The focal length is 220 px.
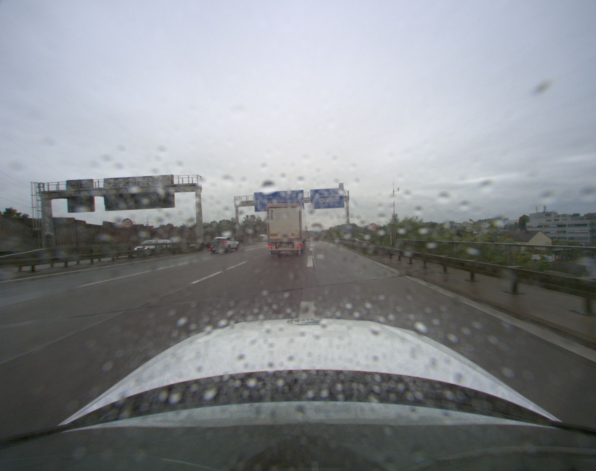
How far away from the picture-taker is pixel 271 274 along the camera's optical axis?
8.73 metres

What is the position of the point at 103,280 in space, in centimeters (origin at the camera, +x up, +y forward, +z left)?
(-171, 828, 738)

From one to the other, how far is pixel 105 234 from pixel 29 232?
9.48 meters

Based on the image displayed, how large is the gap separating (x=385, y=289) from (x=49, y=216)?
40.5 m

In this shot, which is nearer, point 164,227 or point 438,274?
point 438,274

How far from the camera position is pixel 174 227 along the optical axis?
55.1 m

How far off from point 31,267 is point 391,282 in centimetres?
1544

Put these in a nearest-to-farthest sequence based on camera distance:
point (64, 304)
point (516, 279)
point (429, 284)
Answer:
point (516, 279)
point (64, 304)
point (429, 284)

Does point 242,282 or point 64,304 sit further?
point 242,282

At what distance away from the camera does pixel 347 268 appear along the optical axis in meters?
9.83

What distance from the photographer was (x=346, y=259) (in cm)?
1347

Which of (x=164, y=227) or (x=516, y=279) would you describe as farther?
(x=164, y=227)

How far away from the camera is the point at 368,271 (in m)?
9.13

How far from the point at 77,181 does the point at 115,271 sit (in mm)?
26602

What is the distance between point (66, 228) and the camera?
101 feet

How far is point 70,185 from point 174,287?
3441 centimetres

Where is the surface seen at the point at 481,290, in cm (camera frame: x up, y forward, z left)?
(-135, 548, -441)

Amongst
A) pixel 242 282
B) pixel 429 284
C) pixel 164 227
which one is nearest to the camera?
pixel 429 284

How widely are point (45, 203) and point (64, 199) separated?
2304mm

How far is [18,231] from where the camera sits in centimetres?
2575

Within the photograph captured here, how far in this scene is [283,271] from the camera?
964 centimetres

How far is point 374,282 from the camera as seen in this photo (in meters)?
6.96

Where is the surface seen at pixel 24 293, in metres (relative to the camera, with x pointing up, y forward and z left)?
(-1.69, 6.49, 8.08)
